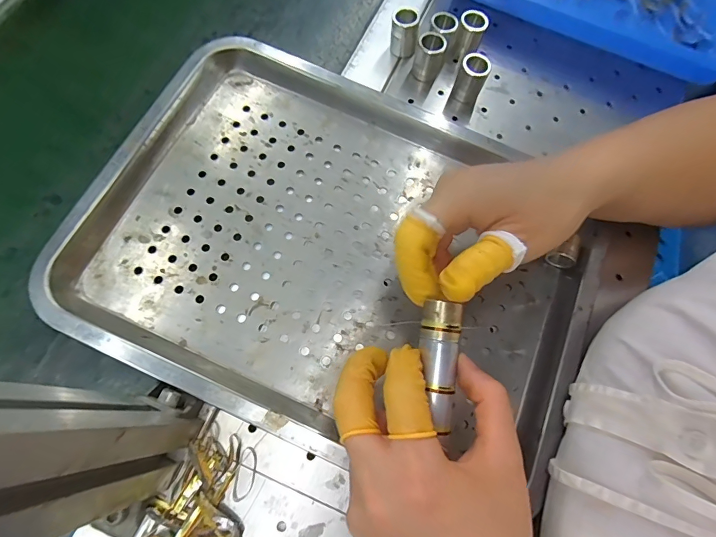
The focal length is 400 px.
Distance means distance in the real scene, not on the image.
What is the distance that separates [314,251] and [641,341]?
0.205 metres

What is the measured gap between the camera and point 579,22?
0.363 metres

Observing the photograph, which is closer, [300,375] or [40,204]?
[300,375]

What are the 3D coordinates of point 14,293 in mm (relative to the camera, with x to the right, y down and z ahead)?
(-239, 17, 280)

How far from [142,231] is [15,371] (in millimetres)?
118

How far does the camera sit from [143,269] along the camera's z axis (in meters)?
0.277

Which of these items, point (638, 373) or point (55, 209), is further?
point (55, 209)

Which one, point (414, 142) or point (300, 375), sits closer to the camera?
point (300, 375)

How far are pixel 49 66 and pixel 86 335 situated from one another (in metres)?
0.252

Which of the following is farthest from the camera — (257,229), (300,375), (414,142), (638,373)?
(414,142)

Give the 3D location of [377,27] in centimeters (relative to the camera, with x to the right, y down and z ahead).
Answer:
(1.8, -22.0, 36.8)

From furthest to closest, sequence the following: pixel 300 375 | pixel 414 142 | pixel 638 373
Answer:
pixel 414 142 > pixel 300 375 > pixel 638 373

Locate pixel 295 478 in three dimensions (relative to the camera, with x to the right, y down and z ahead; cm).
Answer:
(-3.7, 12.5, 24.2)

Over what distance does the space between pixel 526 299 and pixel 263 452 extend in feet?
0.673

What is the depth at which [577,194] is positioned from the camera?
0.215 meters

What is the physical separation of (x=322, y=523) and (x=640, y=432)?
177 millimetres

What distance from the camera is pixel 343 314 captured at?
276 millimetres

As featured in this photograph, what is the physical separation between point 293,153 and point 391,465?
236mm

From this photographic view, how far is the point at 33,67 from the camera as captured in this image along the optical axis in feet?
1.120

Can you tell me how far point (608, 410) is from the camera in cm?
21.4

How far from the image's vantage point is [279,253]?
288mm

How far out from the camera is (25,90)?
1.089 ft

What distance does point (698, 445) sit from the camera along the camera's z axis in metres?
0.175
